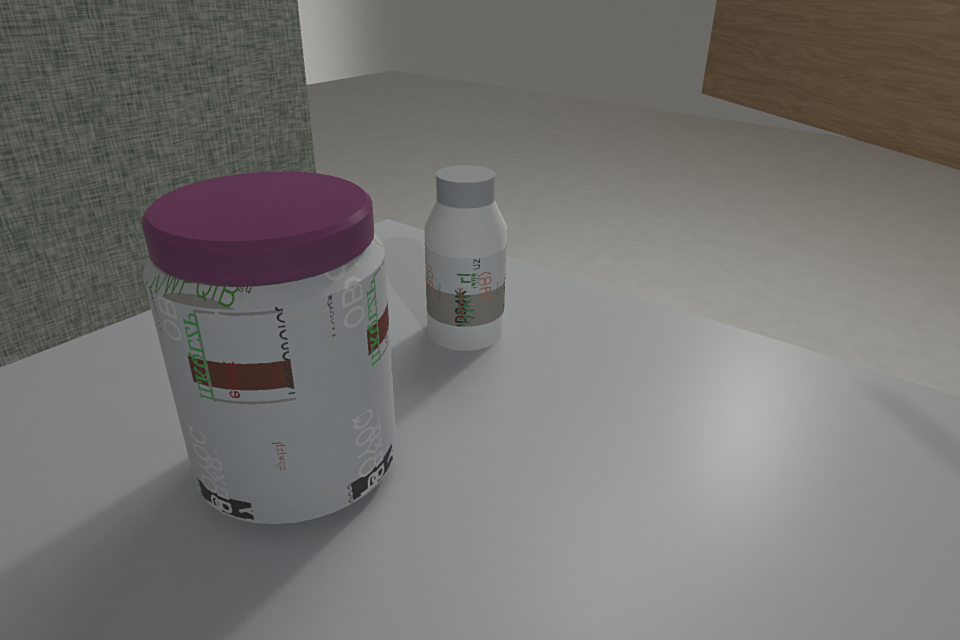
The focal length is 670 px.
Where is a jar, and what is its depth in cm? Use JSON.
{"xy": [275, 340], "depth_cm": 21.0}
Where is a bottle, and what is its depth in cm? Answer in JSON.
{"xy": [465, 260], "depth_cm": 33.8}
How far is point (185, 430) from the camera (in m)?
0.241
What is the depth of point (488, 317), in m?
0.359
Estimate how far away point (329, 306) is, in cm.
21.3
